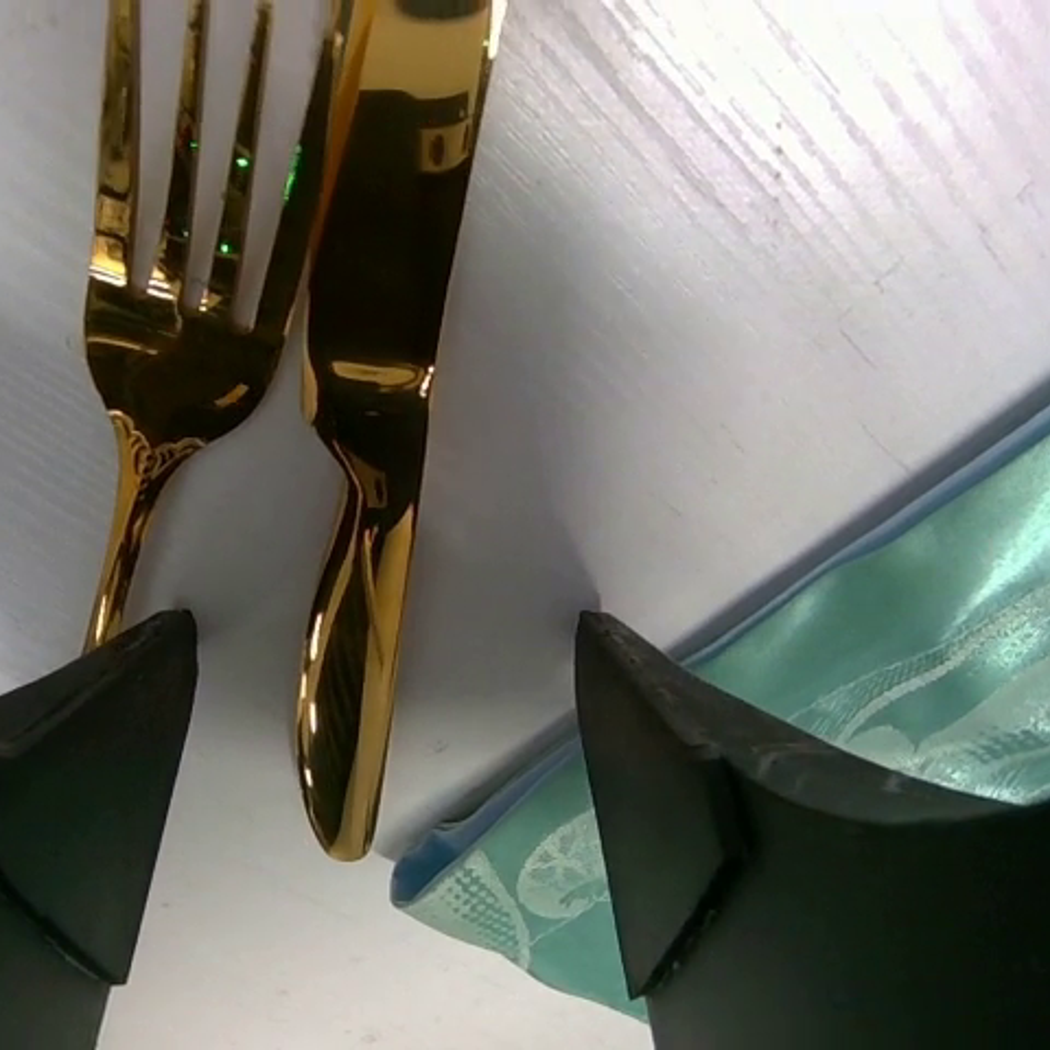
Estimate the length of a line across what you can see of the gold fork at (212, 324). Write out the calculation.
True span ≈ 2.7 cm
Edge pixels: (86, 315), (285, 330)
Span in the image = √((285 - 86)² + (330 - 315)²) = 200 px
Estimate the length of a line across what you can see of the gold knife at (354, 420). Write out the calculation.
True span ≈ 1.8 cm
Edge pixels: (304, 413), (425, 431)
Span in the image = √((425 - 304)² + (431 - 413)²) = 122 px
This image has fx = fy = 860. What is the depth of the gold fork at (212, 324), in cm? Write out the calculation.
Distance = focal length × true span / span in the image = 860 × 2.7 / 200 = 11.6 cm
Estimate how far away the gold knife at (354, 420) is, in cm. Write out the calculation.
Distance = focal length × true span / span in the image = 860 × 1.8 / 122 = 12.7 cm
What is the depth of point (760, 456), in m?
0.128
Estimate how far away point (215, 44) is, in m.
0.097
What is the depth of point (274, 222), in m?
0.108
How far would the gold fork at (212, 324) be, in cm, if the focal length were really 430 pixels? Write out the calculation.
Distance = focal length × true span / span in the image = 430 × 2.7 / 200 = 5.8 cm
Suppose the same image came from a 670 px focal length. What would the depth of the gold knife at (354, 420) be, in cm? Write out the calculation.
Distance = focal length × true span / span in the image = 670 × 1.8 / 122 = 9.9 cm
